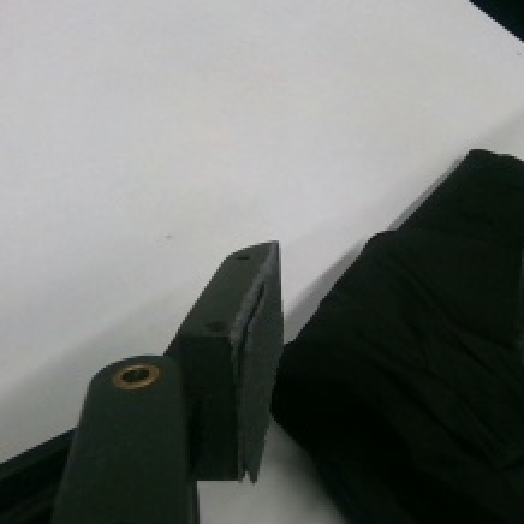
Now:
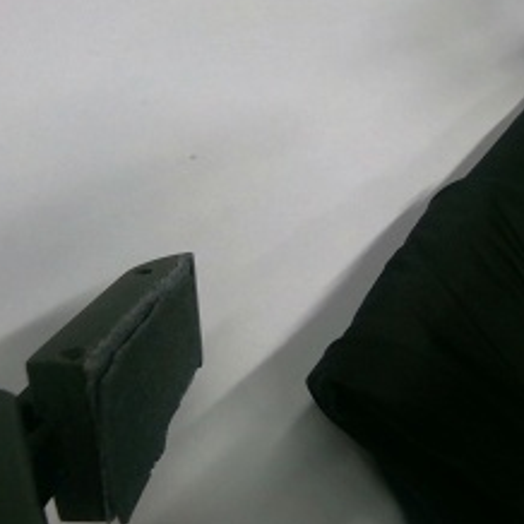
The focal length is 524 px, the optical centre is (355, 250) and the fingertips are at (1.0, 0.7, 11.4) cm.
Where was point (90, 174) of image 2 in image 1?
[88, 255]
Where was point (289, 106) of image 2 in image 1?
[249, 189]
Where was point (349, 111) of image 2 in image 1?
[299, 190]
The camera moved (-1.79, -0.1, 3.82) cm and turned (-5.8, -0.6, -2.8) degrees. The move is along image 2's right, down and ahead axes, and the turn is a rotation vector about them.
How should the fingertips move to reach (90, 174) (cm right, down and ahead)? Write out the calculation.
Same point in image 1: (88, 255)
Lens distortion: small
With the camera's turn undone = (88, 255) rotated by (5.8, 0.6, 2.8) degrees = (95, 189)
Disparity in y = 189 - 174 = 15 px
Pixels from centre = 189 - 250 = -61 px
Depth = (focal length · move down - pixels from centre · move ahead) / disparity = (524 · (-0.1) - (-61) · 3.82) / 15 = (-52.4 - (-233.02)) / 15 = 180.62 / 15 = 12.0 cm
Right of the camera = (x - centre x) · depth / focal length = (90 - 355) · 12.0 / 524 = -6.1 cm
Down from the camera = (y - centre y) · depth / focal length = (174 - 250) · 12.0 / 524 = -1.7 cm
From the fingertips = (right, down, depth) - fingertips = (-6.1, -1.7, 12.0) - (1.0, 0.7, 11.4) = (-7.1, -2.4, 0.6) cm
Between the fingers? no
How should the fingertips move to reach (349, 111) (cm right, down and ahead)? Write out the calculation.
Same point in image 1: (299, 190)
Lens distortion: small
With the camera's turn undone = (299, 190) rotated by (5.8, 0.6, 2.8) degrees = (308, 133)
Disparity in x = 308 - 349 = -41 px
Pixels from centre = 308 - 355 = -47 px
Depth = (focal length · move right - pixels from centre · move ahead) / disparity = (524 · (-1.79) - (-47) · 3.82) / (-41) = (-937.96 - (-179.54)) / (-41) = -758.42 / (-41) = 18.5 cm
Right of the camera = (x - centre x) · depth / focal length = (349 - 355) · 18.5 / 524 = -0.2 cm
Down from the camera = (y - centre y) · depth / focal length = (111 - 250) · 18.5 / 524 = -4.9 cm
From the fingertips = (right, down, depth) - fingertips = (-0.2, -4.9, 18.5) - (1.0, 0.7, 11.4) = (-1.2, -5.6, 7.1) cm
Between the fingers? no
